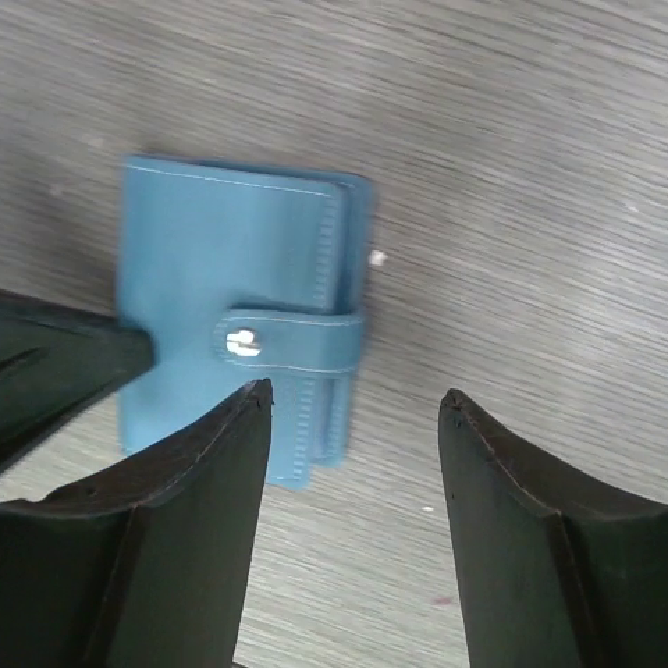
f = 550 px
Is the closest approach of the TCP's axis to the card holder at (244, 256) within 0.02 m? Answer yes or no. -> No.
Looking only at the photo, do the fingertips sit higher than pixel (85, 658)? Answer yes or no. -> Yes.
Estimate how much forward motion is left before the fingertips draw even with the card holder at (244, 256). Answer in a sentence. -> Only counting the approach direction, the card holder at (244, 256) is forward of the fingertip plane by 4.2 cm.
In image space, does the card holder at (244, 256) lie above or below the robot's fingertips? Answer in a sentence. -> In the picture, the card holder at (244, 256) is above the robot's fingertips.
